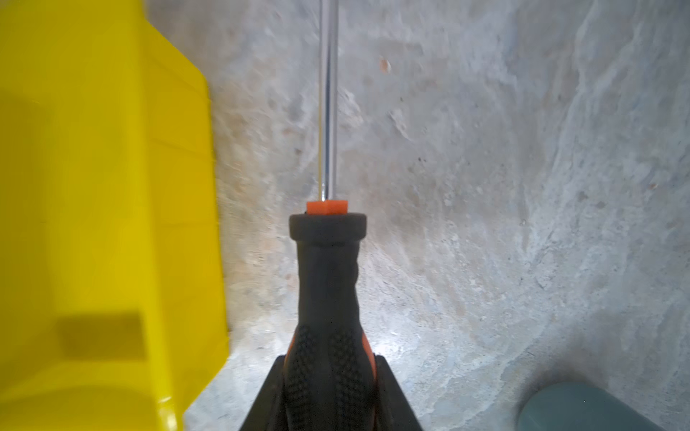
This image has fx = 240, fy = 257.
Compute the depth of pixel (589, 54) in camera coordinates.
16.3 cm
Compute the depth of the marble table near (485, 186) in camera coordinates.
17.6 cm
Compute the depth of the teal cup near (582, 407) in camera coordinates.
15.5 cm
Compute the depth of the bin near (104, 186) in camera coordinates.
20.3 cm
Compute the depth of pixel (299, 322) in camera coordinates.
7.6 cm
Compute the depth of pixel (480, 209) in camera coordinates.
17.7 cm
